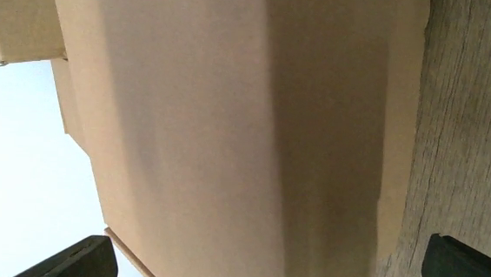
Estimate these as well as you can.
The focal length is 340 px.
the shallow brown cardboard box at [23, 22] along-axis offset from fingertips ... 116mm
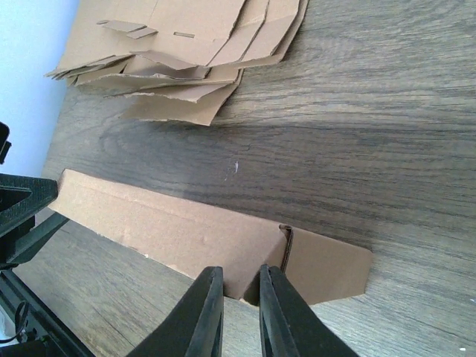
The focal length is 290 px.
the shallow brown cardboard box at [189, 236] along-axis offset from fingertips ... 26mm
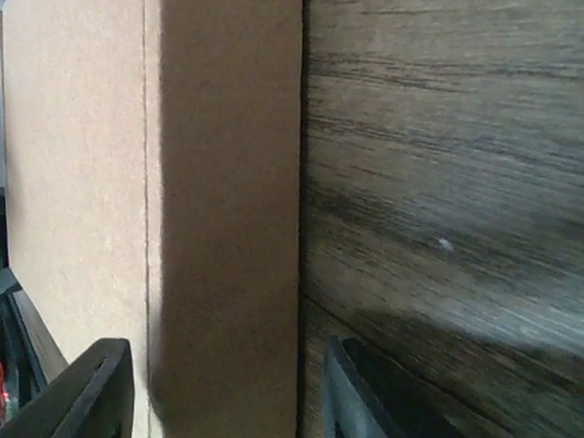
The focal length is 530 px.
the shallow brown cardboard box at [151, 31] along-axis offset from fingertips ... 18mm
